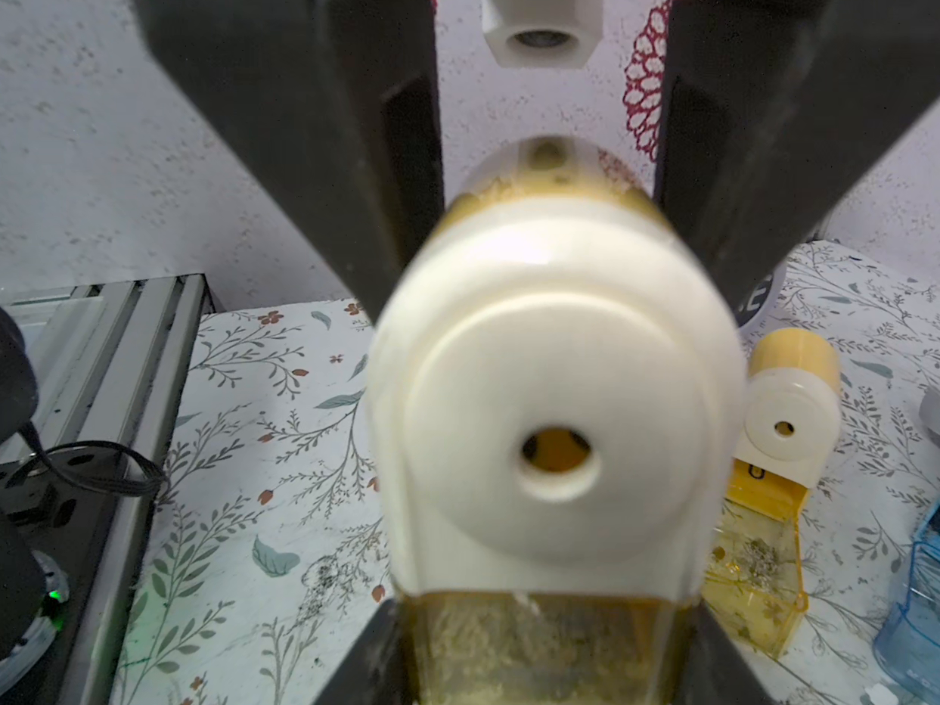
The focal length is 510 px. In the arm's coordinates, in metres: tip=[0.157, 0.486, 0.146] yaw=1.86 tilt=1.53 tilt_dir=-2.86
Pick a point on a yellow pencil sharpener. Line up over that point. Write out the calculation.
Yellow pencil sharpener: at (757, 599)
Where the gripper would land: (545, 632)
Gap right in the image: about 0.106 m
Gap up in the image: about 0.098 m
Image right, in the arm's axes = (cos(yaw), sin(yaw)) = (cos(1.86), sin(1.86)) = (-0.285, 0.958)
Image up, in the arm's axes = (-sin(yaw), cos(yaw)) = (-0.958, -0.285)
Move = gap right * image right + gap up * image up = 0.106 * (-0.285, 0.958) + 0.098 * (-0.958, -0.285) = (-0.124, 0.074) m
Goal = tip + move = (0.157, 0.486) + (-0.124, 0.074) = (0.033, 0.560) m
Distance to move = sqrt((-0.124)^2 + 0.074^2) = 0.144 m
Already lined up (within 0.02 m)? 0.144 >= 0.02, so no
